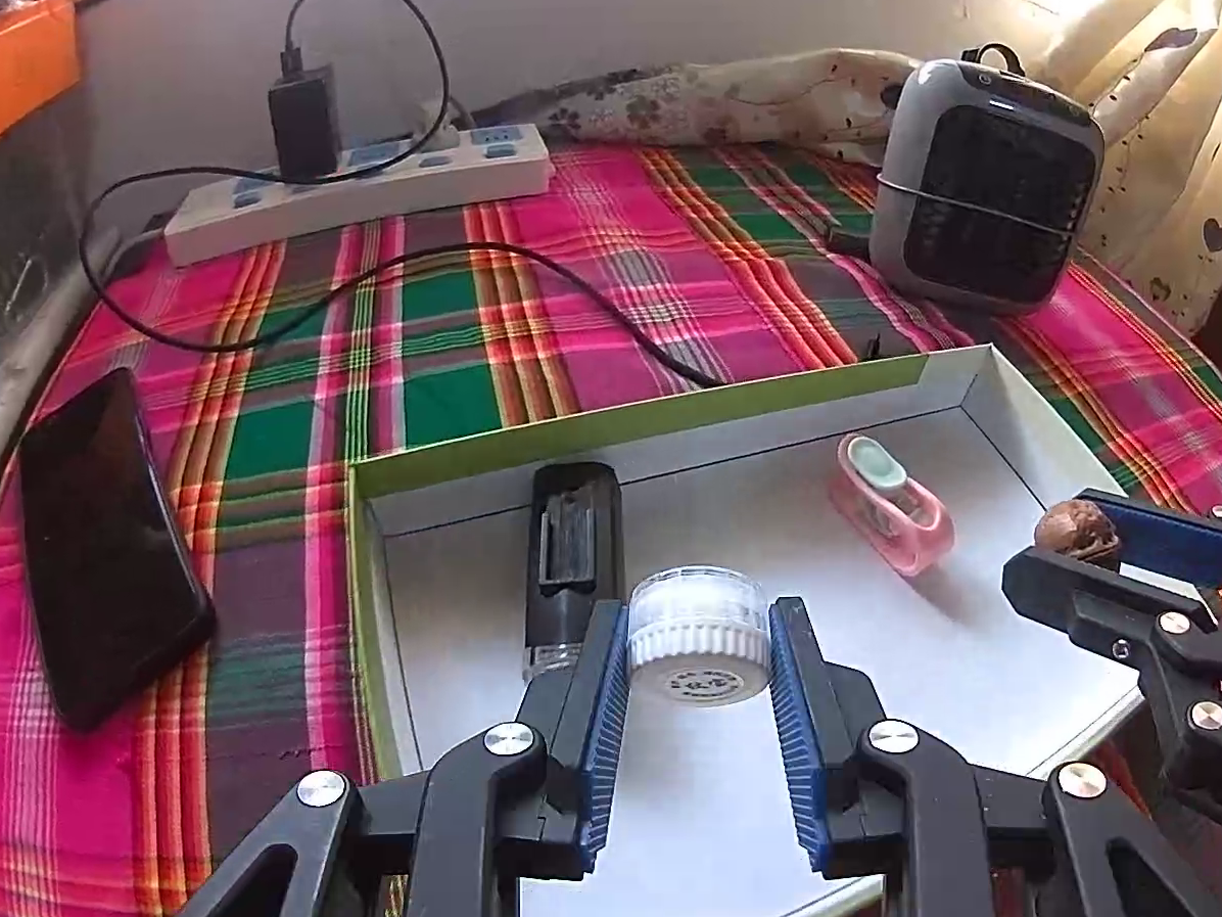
camera to the white ribbed lid distance pls 10.7 centimeters
Check which of the grey heater and the brown walnut is farther from the camera. the grey heater
Is the white ribbed lid's width under 1 centimeter? Write 1 for yes and 0 for no. 0
